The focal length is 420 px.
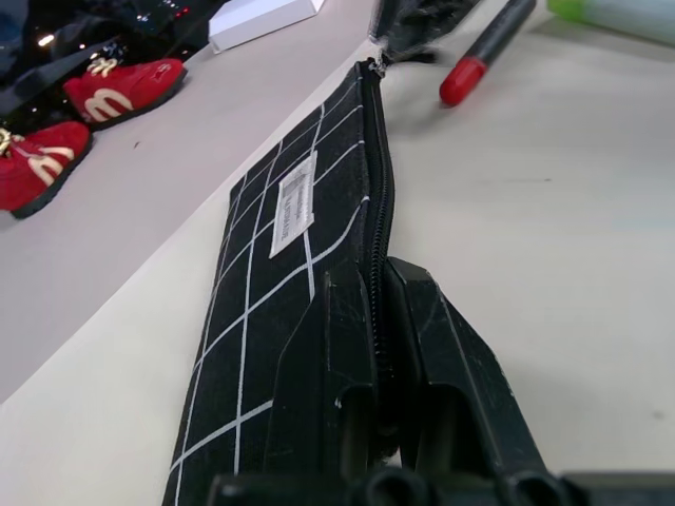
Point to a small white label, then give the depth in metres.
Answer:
(292,203), 0.181 metres

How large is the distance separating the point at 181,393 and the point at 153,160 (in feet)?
0.96

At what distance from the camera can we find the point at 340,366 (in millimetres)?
63

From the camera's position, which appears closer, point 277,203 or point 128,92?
point 277,203

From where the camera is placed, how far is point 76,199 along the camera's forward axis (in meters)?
0.43

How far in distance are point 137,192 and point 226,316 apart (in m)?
0.26

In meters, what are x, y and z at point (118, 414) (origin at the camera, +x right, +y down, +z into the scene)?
(-0.103, 0.076, 0.196)

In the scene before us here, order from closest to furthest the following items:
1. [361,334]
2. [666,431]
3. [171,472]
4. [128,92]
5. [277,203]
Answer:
[361,334]
[666,431]
[171,472]
[277,203]
[128,92]

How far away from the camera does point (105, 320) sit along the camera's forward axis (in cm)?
25.2

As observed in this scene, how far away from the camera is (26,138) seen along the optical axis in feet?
1.58

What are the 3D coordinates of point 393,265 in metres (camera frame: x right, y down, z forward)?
(0.013, 0.002, 0.091)

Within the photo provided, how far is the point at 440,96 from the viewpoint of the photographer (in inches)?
10.03

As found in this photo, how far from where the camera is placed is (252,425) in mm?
122

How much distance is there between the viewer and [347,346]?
0.07 meters

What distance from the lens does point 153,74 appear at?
52.7cm

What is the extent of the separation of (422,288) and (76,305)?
0.917 feet

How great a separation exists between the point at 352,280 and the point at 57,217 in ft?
1.44

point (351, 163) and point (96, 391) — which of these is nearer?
point (351, 163)
